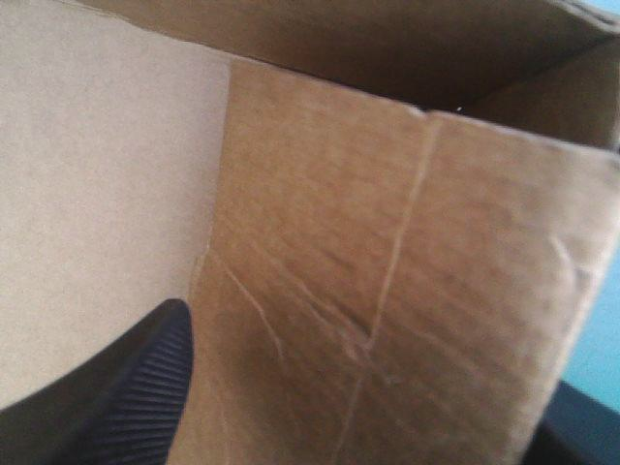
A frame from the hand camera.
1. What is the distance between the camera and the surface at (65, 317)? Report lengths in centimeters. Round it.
19
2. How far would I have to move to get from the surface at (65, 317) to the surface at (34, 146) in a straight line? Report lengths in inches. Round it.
3
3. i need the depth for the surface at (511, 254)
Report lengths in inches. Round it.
3
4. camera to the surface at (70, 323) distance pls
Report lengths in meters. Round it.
0.19
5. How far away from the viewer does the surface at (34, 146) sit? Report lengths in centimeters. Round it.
18
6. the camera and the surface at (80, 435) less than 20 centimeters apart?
yes
